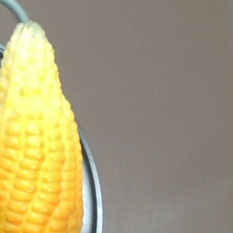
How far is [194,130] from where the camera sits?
1.359 ft

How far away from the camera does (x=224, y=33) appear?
43.0 cm

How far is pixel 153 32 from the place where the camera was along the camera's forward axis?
0.400 metres

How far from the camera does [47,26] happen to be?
359mm

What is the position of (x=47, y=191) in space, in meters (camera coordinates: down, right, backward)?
(0.027, -0.025, -0.127)

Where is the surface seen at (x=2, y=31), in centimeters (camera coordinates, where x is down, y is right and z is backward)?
(-8.4, -11.2, -34.5)

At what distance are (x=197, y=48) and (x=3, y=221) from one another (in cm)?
33.8

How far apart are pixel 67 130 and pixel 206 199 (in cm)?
32.1

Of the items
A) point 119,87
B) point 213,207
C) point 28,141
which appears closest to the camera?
point 28,141

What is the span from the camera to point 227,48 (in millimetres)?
431

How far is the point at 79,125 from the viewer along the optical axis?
369 mm

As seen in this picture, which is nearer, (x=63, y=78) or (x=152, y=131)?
(x=63, y=78)

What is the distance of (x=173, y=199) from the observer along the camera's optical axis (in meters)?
0.404

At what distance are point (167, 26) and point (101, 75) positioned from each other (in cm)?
9.2

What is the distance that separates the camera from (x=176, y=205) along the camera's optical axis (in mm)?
406

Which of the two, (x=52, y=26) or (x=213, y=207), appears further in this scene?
(x=213, y=207)

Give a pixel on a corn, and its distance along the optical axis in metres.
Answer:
(29, 208), 0.125 metres

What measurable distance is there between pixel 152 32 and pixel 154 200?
18.1 centimetres
